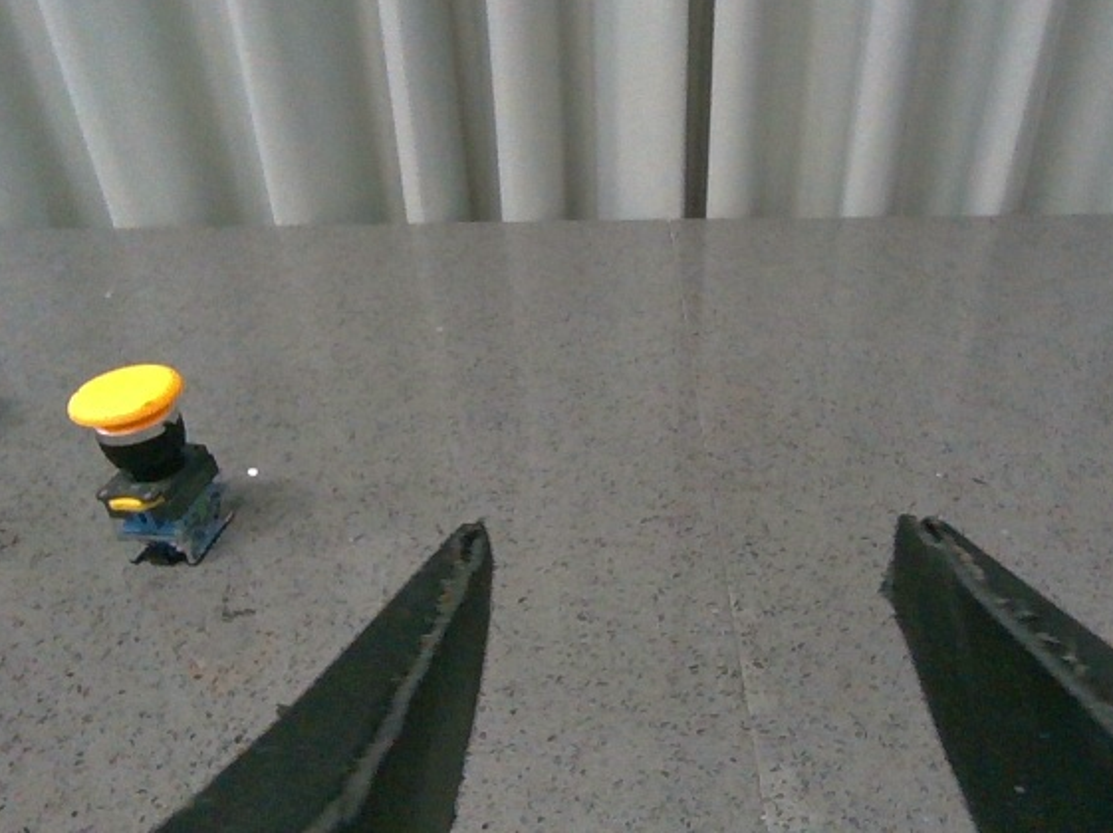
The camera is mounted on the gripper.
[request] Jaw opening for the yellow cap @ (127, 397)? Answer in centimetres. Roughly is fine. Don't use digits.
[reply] Four centimetres
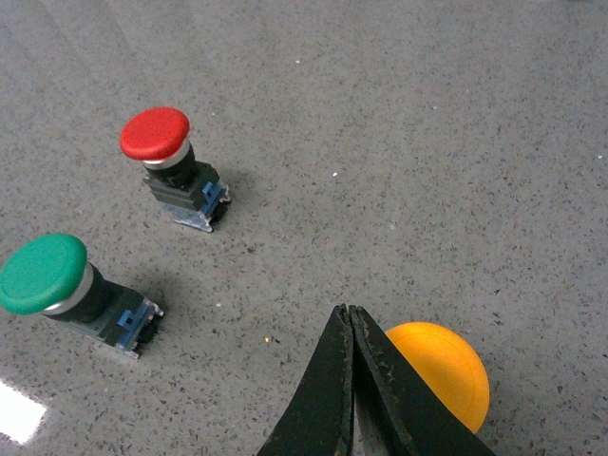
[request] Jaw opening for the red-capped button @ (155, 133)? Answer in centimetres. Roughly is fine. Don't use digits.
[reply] Four centimetres
